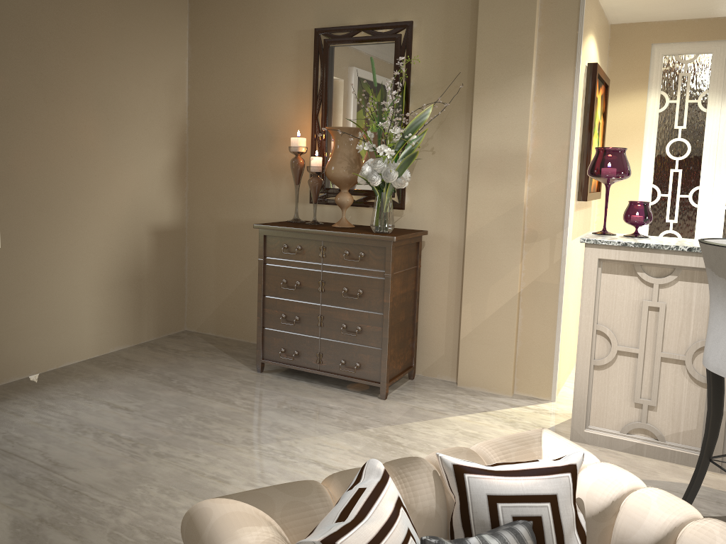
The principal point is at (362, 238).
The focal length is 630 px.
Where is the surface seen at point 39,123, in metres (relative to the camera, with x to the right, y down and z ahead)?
(-1.62, -0.58, 3.14)

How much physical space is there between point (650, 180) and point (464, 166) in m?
1.38

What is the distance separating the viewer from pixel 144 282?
385cm

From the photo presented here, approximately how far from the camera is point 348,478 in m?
1.15

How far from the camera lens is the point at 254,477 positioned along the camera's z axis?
2259 millimetres

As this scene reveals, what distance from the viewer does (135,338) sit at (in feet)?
12.6

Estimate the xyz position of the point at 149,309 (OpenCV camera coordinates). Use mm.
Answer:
(-1331, 441, 3908)

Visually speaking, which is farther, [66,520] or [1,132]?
[1,132]

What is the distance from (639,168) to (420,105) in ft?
4.99

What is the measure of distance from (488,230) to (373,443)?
121cm

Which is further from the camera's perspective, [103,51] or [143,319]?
[143,319]

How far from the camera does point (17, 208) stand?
308 cm

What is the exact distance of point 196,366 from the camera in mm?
3471

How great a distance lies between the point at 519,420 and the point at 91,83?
110 inches

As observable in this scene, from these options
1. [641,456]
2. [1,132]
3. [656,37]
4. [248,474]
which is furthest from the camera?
[656,37]

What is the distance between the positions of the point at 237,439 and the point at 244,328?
1467 mm

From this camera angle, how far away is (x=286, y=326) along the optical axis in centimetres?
331

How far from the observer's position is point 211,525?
100cm

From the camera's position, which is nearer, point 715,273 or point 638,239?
point 715,273

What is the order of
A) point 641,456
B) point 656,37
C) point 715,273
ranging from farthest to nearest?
1. point 656,37
2. point 641,456
3. point 715,273

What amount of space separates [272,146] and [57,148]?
3.85ft

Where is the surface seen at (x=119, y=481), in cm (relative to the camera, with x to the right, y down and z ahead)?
(-85, 85, 220)

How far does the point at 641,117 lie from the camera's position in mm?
3835
